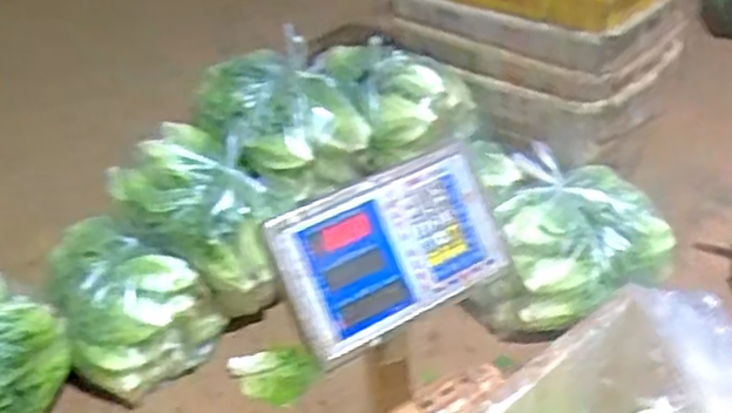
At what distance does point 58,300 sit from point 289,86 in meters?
0.65

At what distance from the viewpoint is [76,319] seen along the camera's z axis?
157.8cm

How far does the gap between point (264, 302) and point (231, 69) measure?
49.4 cm

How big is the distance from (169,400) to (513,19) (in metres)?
1.08

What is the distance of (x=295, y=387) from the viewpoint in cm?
159.7

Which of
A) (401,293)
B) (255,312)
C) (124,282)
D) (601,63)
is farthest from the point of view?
(601,63)

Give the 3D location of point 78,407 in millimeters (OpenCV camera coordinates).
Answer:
(-560, 391, 1527)

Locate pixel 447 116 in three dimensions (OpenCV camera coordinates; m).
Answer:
(0.186, -0.205, 1.795)

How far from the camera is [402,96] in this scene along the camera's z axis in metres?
1.84

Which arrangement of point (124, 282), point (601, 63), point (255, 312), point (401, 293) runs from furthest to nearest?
point (601, 63), point (255, 312), point (124, 282), point (401, 293)

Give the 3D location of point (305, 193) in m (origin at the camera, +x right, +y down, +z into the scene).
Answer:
(-0.133, -0.030, 1.733)

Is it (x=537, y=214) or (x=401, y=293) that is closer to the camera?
(x=401, y=293)

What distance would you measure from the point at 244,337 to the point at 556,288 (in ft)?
2.20

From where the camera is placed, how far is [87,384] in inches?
64.21

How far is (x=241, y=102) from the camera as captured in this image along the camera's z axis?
5.552 feet

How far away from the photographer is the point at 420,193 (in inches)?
30.58

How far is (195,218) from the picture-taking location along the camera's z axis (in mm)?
1589

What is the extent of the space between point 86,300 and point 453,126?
899 millimetres

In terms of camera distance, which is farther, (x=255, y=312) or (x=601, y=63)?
(x=601, y=63)

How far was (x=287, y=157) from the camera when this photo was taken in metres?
1.70

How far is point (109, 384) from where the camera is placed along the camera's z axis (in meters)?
1.59

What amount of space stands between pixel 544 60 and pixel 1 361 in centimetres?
131.4

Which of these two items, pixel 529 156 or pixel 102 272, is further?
pixel 529 156
